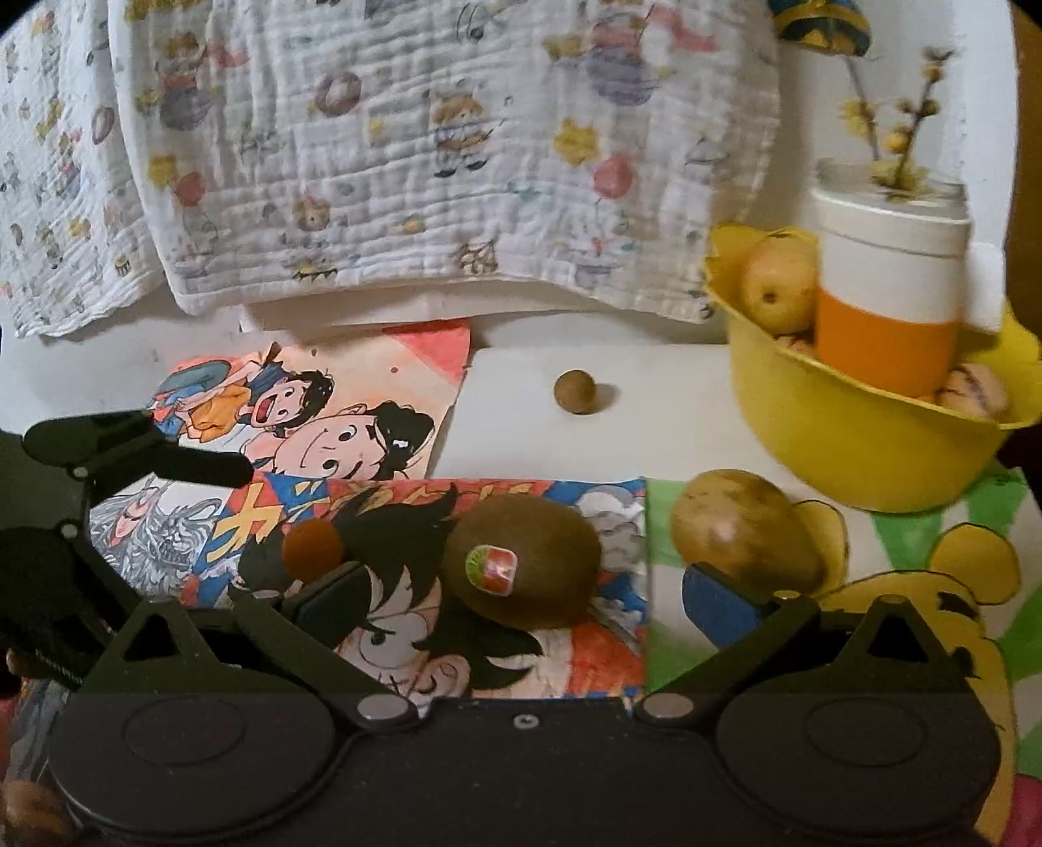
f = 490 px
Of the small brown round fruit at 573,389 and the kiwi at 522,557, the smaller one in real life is the small brown round fruit.
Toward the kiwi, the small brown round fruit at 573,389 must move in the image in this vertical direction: down.
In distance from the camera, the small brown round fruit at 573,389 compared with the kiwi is farther.
